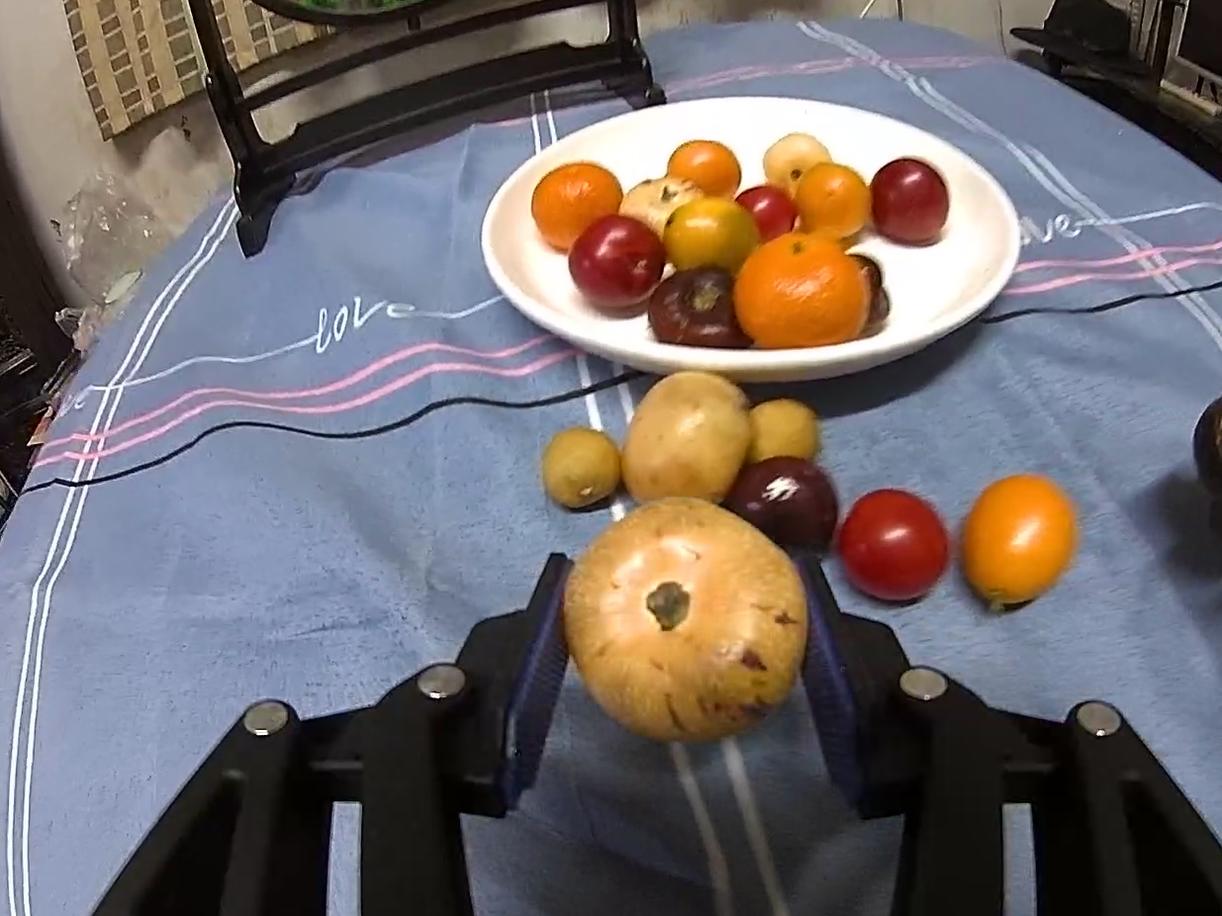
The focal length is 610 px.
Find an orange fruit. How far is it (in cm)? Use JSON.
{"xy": [803, 291], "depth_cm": 18.4}
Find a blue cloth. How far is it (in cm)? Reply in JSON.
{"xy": [303, 572], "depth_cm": 17.6}
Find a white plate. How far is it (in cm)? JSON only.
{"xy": [946, 282], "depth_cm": 25.1}
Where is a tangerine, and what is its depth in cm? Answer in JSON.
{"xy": [830, 197], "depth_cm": 26.0}
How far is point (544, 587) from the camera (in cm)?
10.7
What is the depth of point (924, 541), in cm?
15.1
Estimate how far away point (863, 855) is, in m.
0.113
